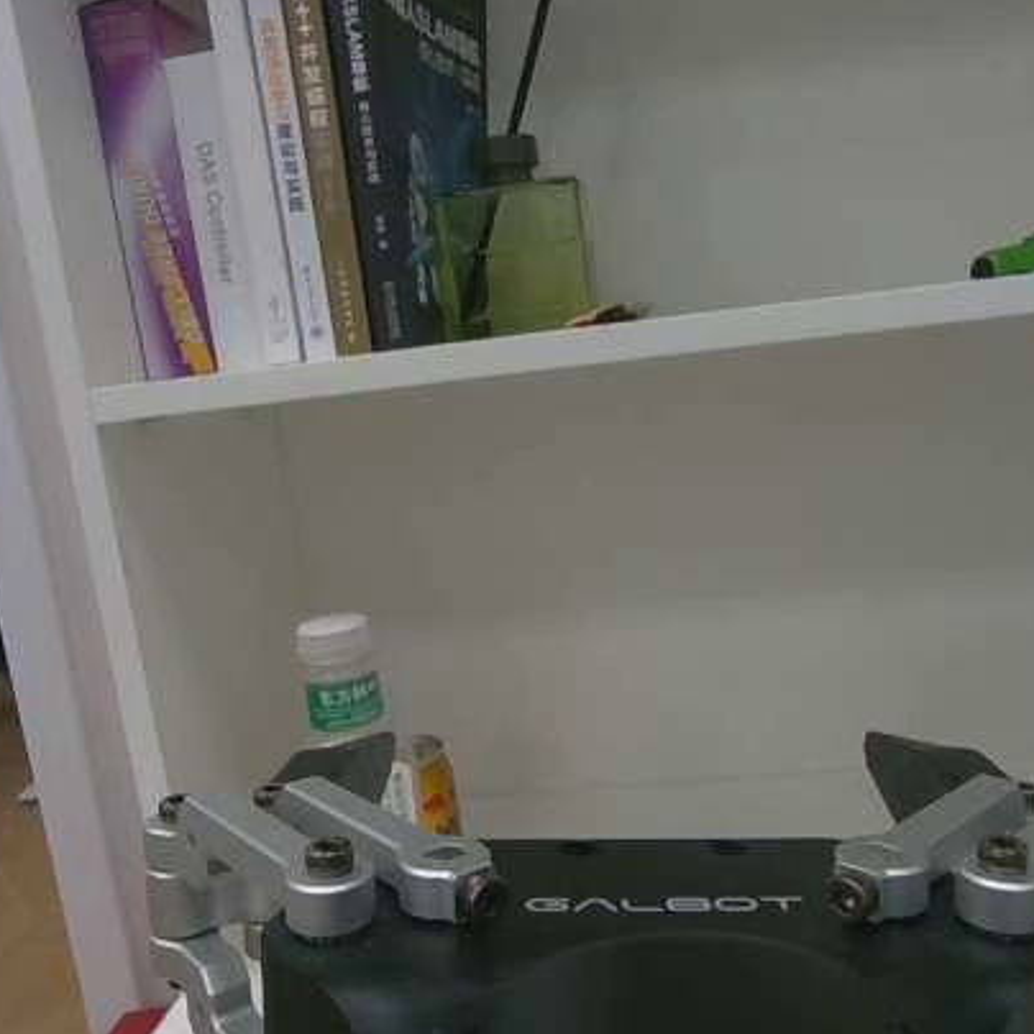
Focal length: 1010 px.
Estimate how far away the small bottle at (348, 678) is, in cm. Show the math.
Physical size ≈ 3.8 cm
Edges: (305, 682), (377, 676)
Size in the image = √((377 − 305)² + (682 − 676)²) = 72 px
Distance from the camera = focal length × physical size ÷ size in the image = 1010 × 3.8 ÷ 72 = 53.3 cm
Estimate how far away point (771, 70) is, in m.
0.68
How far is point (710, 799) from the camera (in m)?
0.77
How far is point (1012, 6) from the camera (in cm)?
65.5
